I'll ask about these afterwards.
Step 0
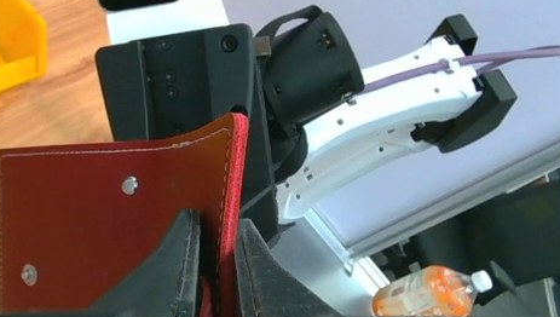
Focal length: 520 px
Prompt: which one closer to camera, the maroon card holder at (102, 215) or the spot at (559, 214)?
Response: maroon card holder at (102, 215)

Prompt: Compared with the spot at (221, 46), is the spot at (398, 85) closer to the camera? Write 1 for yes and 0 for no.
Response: 0

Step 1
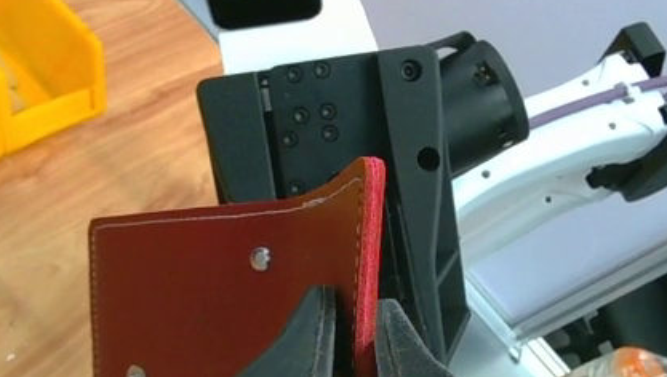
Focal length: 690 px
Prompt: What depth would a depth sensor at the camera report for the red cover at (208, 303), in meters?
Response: 0.164

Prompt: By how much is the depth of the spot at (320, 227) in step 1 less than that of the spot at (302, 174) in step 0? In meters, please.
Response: 0.443

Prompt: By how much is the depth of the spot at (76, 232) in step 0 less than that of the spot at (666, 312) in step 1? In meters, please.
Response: 2.322

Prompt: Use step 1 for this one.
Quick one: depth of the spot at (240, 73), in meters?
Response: 0.260

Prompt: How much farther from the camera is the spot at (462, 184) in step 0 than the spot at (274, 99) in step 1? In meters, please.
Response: 0.659

